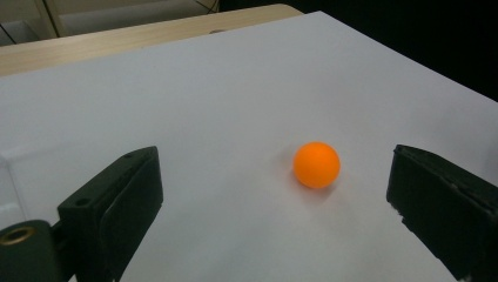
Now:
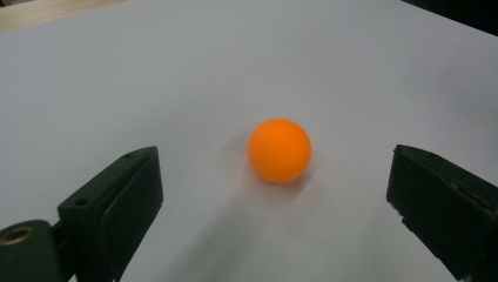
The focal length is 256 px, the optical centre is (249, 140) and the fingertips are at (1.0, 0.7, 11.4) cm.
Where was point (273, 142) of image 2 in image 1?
[315, 158]
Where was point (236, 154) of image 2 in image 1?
[280, 166]
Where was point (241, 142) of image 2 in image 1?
[283, 157]
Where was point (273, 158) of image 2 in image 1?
[313, 168]
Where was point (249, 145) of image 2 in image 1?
[295, 158]
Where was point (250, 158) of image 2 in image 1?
[295, 168]
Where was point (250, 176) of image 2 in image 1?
[291, 183]
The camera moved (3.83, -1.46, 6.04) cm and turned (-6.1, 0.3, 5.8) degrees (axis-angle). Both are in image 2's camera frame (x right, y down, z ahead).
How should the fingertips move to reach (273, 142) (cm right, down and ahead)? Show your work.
Match in image 1: (315, 158)
Lens distortion: small
Corrected for the turn = (315, 158) rotated by (6.1, -0.3, -5.8) degrees = (314, 124)
Parallax in x = 314 − 273 = 41 px
Pixels from centre = 314 − 249 = 65 px
Depth = (focal length × move right − pixels from centre × move ahead) ÷ parallax = (256 × 3.83 − 65 × 6.04) ÷ 41 = (980.48 − 392.6) ÷ 41 = 587.88 ÷ 41 = 14.3 cm
Right of the camera = (x − centre x) × depth ÷ focal length = (273 − 249) × 14.3 ÷ 256 = 1.3 cm
Down from the camera = (y − centre y) × depth ÷ focal length = (142 − 140) × 14.3 ÷ 256 = 0.1 cm
Offset = (right, down, depth) − fingertips = (1.3, 0.1, 14.3) − (1.0, 0.7, 11.4) = (0.3, -0.6, 2.9) cm
Would closing now pinch that exact spot? no
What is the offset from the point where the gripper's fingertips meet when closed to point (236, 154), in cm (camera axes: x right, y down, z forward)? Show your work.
Match in image 1: (280, 166)
Lens distortion: small
Corrected for the turn = (280, 166) rotated by (6.1, -0.3, -5.8) degrees = (280, 136)
Parallax in x = 280 − 236 = 44 px
Pixels from centre = 280 − 249 = 31 px
Depth = (focal length × move right − pixels from centre × move ahead) ÷ parallax = (256 × 3.83 − 31 × 6.04) ÷ 44 = (980.48 − 187.24) ÷ 44 = 793.24 ÷ 44 = 18.0 cm
Right of the camera = (x − centre x) × depth ÷ focal length = (236 − 249) × 18.0 ÷ 256 = -0.9 cm
Down from the camera = (y − centre y) × depth ÷ focal length = (154 − 140) × 18.0 ÷ 256 = 1.0 cm
Offset = (right, down, depth) − fingertips = (-0.9, 1.0, 18.0) − (1.0, 0.7, 11.4) = (-1.9, 0.3, 6.6) cm
Would closing now pinch that exact spot? no
